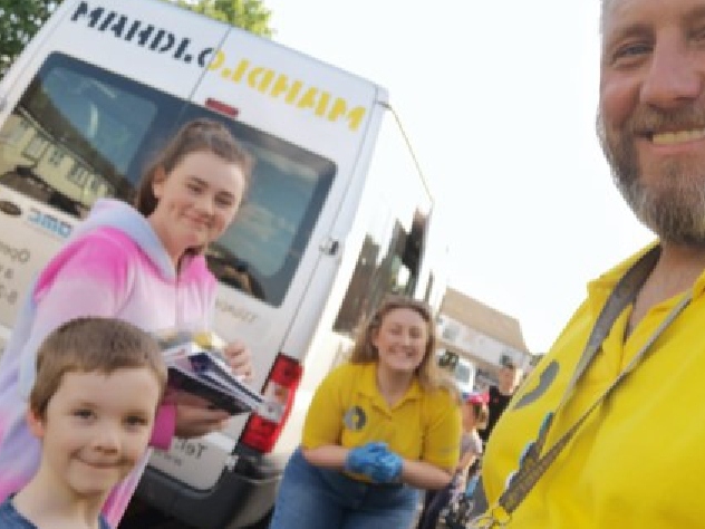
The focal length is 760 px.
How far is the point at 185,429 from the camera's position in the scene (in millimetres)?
2163

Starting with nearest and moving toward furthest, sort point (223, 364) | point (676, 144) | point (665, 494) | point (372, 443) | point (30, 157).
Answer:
1. point (665, 494)
2. point (676, 144)
3. point (223, 364)
4. point (372, 443)
5. point (30, 157)

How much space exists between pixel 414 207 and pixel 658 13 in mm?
3769

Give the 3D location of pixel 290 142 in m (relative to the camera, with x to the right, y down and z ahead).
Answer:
(-0.33, -0.66, 4.10)

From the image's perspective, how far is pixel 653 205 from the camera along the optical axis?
1.48 m

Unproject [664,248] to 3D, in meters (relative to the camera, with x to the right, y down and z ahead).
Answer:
(0.67, -0.03, 1.66)

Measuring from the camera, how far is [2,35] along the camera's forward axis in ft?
113

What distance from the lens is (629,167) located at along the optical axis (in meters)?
1.57

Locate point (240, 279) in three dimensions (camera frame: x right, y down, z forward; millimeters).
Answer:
(-585, 79, 3974)

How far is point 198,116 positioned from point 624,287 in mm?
2936

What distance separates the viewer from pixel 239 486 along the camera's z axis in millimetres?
3799

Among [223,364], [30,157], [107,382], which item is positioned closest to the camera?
[107,382]

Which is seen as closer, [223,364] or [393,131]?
[223,364]

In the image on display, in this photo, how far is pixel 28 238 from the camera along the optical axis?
13.3 feet

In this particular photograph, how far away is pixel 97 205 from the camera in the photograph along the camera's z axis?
7.14 feet

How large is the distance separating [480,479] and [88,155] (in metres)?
3.11

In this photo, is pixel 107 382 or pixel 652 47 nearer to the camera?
pixel 652 47

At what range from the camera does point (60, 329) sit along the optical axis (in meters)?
1.84

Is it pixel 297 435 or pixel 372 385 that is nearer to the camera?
pixel 372 385

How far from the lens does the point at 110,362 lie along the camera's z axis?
1779 millimetres

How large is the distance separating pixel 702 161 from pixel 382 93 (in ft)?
9.54

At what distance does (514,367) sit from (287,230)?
5.73 metres

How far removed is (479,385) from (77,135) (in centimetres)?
3939
